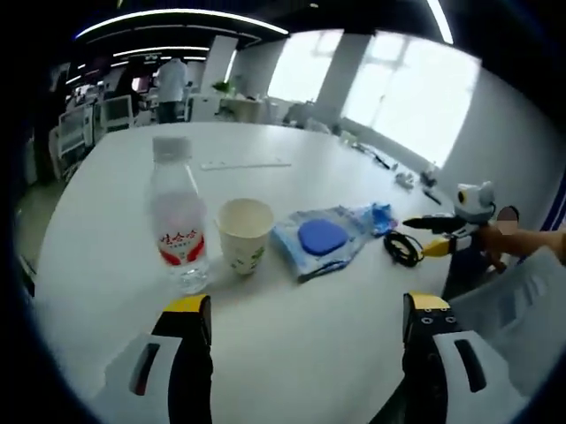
Please tell me whether the thin white strip at 245,163 or the red label at 184,248 is farther from the camera.
Answer: the thin white strip
Can you measure the thin white strip at 245,163 to the small blue packet at 382,217 (millimetres)? Roughly is fine.
Answer: approx. 409 millimetres
What depth does the camera see the white table at 292,353 at (millimetres)? Roughly is fine.
Answer: approx. 168 millimetres
Depth reading at the small blue packet at 382,217 (millimetres)? Roughly is fine.
Answer: approx. 467 millimetres
